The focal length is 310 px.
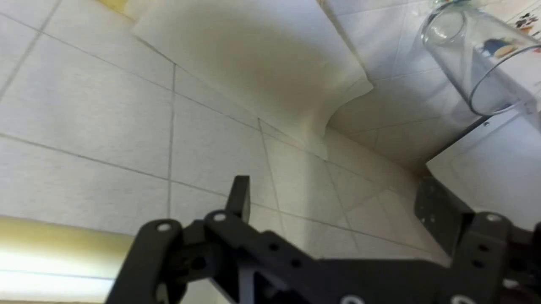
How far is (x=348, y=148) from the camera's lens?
519 millimetres

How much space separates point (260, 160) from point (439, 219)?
21.3cm

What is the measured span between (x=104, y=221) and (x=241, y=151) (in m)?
0.154

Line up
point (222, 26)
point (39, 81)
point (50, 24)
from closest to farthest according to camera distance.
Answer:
point (39, 81)
point (50, 24)
point (222, 26)

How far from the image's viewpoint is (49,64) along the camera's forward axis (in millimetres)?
222

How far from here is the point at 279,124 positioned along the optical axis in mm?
411

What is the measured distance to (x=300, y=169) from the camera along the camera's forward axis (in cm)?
37.6

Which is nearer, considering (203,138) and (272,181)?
(203,138)

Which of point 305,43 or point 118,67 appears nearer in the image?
point 118,67

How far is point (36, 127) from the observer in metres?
0.191

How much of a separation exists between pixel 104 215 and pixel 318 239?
8.05 inches

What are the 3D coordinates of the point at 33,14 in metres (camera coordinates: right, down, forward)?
(-0.184, -0.107, 0.238)

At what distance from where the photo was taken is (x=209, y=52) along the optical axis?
379mm

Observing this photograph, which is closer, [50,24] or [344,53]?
[50,24]

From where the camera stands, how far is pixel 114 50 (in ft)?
0.899

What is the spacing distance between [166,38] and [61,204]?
0.227 metres

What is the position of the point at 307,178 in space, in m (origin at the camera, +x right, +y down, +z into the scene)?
(0.041, 0.031, 0.374)

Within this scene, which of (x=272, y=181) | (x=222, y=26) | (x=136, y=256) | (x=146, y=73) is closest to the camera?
(x=136, y=256)

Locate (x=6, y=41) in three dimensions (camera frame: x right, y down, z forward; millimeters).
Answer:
(-181, -76, 211)

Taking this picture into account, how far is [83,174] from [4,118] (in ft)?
0.174

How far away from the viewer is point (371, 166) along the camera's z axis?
0.536 metres

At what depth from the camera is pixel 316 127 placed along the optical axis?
1.574 ft
